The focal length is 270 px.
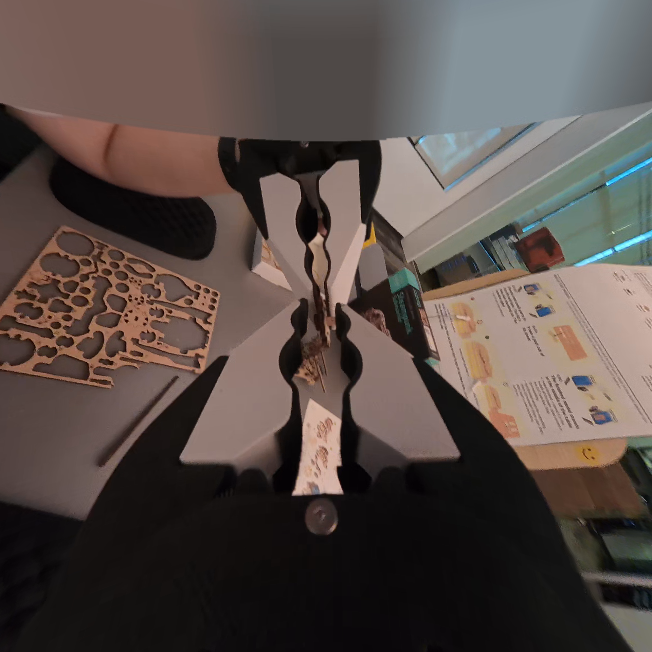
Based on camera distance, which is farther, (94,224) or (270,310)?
(270,310)

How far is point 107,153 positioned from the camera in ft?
0.96

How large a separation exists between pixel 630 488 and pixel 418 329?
2.48 metres

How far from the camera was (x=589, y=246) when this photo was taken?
13.444 feet

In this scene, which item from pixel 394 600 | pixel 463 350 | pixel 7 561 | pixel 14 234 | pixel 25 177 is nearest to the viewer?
pixel 394 600

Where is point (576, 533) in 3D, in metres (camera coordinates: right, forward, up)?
(3.569, 3.898, -2.964)

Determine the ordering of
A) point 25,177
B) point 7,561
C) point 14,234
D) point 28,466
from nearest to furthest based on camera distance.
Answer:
point 7,561
point 28,466
point 14,234
point 25,177

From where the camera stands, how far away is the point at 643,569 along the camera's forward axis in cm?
400.9

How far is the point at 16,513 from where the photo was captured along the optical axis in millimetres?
193

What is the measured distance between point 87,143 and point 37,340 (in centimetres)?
20.3

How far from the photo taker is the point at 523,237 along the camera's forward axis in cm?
355.5

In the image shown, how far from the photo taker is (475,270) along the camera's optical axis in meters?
3.62

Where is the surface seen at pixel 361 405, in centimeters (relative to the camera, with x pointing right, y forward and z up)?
(1.0, 7.7, -2.2)

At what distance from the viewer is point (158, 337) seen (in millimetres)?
323

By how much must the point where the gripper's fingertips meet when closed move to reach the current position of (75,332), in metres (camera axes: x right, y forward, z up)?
(-0.247, 0.118, -0.019)

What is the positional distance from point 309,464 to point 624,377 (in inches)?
18.17

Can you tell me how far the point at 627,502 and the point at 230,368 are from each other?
2.83 meters

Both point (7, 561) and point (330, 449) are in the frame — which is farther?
point (330, 449)

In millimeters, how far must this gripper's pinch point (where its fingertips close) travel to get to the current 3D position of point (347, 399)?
82

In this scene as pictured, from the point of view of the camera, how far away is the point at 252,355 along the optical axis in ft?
0.32

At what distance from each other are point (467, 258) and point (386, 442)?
13.838 ft

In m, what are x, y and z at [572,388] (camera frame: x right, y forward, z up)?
(0.363, 0.403, -0.092)

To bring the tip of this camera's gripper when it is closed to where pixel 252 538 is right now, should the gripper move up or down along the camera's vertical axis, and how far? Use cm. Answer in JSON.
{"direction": "down", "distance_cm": 5.0}

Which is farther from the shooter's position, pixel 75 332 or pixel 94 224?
pixel 94 224

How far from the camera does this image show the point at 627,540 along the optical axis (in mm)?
4249

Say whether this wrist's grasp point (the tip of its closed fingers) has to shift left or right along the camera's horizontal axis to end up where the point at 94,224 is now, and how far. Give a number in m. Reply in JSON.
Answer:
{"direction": "left", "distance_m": 0.274}

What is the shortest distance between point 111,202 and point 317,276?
13.71 inches
